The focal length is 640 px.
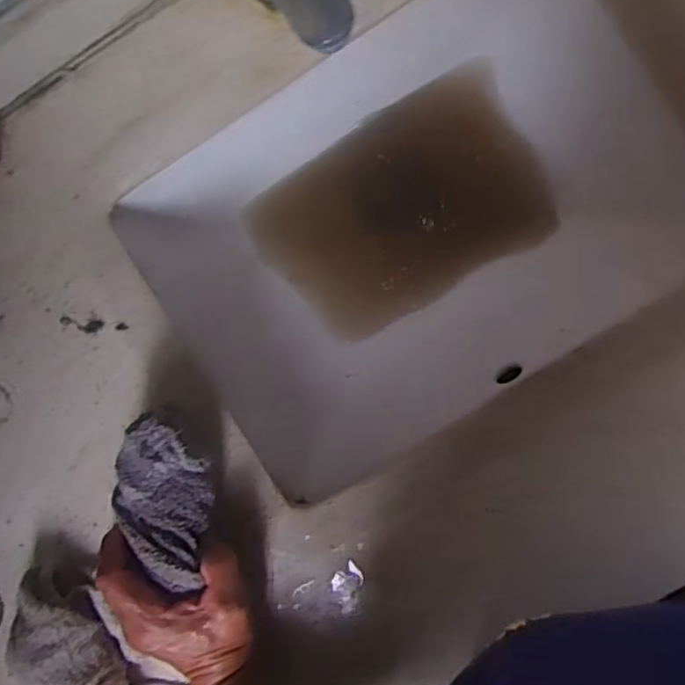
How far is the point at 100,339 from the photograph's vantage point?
50.1 centimetres

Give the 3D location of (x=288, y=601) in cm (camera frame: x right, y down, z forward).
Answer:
(-4.0, 20.0, 49.6)

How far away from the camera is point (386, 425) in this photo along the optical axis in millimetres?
568

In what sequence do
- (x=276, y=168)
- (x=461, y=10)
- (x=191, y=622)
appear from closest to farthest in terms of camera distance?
(x=191, y=622), (x=461, y=10), (x=276, y=168)

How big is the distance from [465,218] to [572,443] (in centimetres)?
24.1

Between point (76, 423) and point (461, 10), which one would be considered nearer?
point (76, 423)

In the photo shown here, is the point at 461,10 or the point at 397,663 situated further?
the point at 461,10

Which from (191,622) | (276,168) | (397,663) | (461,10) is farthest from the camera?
(276,168)

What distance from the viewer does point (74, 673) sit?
0.470 m

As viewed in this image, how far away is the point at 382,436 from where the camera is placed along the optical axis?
563 millimetres

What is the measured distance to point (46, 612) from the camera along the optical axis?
47.9 centimetres

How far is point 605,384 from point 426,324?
0.189 meters

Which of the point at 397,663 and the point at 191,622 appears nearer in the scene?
the point at 191,622

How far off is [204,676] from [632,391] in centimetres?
36.6

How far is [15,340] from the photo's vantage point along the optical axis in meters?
0.503

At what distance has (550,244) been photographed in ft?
1.897

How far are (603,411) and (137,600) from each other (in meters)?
0.351

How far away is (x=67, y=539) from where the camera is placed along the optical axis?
1.648 ft

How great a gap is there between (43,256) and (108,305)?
6.2 cm

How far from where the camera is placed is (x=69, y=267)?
19.82 inches

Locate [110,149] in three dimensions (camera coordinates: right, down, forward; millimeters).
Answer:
(-176, -148, 492)

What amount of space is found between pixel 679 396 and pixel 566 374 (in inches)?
3.23

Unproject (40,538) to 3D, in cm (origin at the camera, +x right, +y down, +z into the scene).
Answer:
(-23.2, 15.1, 50.7)
